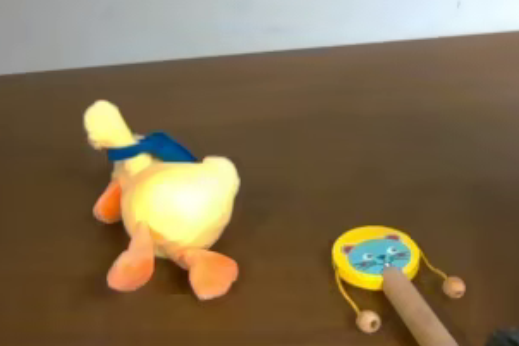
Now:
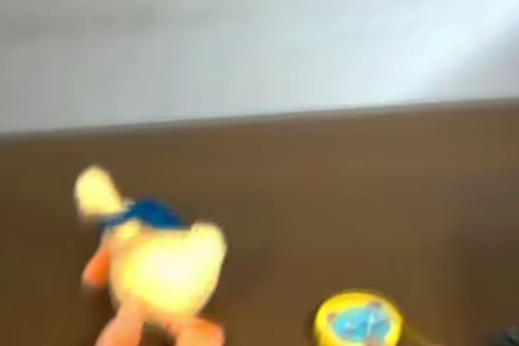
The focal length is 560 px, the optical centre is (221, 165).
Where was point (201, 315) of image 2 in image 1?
[215, 248]
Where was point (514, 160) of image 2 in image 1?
out of view
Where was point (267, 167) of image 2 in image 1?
[281, 102]
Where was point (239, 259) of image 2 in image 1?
[253, 192]
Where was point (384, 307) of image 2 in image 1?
[402, 240]
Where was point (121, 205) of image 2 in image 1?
[130, 138]
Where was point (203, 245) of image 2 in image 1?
[215, 179]
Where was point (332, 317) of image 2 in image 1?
[349, 249]
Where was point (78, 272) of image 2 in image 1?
[89, 206]
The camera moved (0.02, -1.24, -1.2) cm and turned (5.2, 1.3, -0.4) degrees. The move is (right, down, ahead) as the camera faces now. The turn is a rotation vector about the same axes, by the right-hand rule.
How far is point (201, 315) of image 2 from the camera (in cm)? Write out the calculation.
In image 1: (215, 248)
Lens distortion: small
With the camera's turn undone = (215, 248) rotated by (-5.2, -1.3, 0.4) degrees = (201, 301)
Parallax in y = 301 − 315 = -14 px
Pixels from centre = 301 − 165 = 136 px
Depth = (focal length × move down − pixels from centre × move ahead) ÷ parallax = (560 × (-1.24) − 136 × (-1.2)) ÷ (-14) = (-694.4 − (-163.2)) ÷ (-14) = -531.2 ÷ (-14) = 37.9 cm
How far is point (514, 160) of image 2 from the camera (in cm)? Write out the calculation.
In image 1: out of view, so can't triangulate
Depth ≈ 49.5 cm
